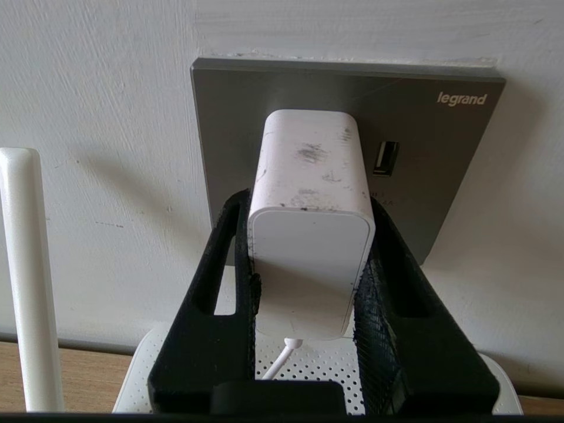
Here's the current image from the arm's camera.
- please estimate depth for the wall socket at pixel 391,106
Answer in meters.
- 0.124 meters
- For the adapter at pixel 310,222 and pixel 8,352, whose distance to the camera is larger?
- pixel 8,352
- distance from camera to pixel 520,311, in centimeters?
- 22.1 centimeters
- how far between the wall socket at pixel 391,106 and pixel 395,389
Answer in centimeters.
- 8.6 centimeters
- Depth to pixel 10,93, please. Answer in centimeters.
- 14.1 centimeters
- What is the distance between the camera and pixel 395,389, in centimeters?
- 7.2 centimeters
